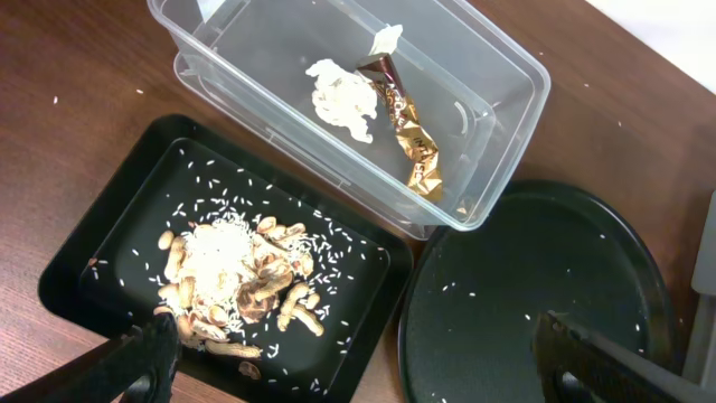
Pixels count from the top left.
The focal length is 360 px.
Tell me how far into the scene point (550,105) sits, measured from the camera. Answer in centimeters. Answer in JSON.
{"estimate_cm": 47.7}
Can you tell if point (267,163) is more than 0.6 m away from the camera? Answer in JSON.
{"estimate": false}
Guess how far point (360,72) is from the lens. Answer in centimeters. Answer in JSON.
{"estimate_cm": 34.2}
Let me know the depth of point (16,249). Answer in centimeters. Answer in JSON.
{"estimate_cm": 30.4}
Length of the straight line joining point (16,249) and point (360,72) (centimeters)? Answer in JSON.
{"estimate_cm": 33.6}
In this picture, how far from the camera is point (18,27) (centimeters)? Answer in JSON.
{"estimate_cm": 33.0}
